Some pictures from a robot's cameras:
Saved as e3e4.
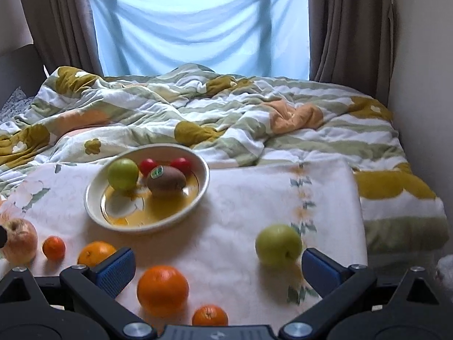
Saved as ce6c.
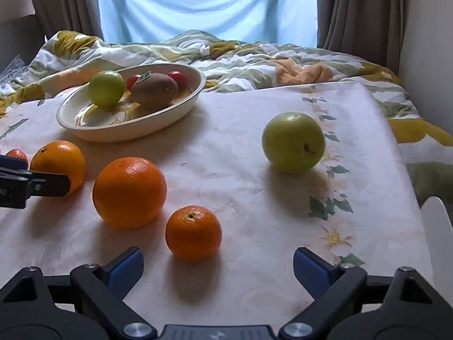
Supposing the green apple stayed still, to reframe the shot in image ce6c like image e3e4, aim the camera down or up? Up
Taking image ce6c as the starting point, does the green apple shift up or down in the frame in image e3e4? Down
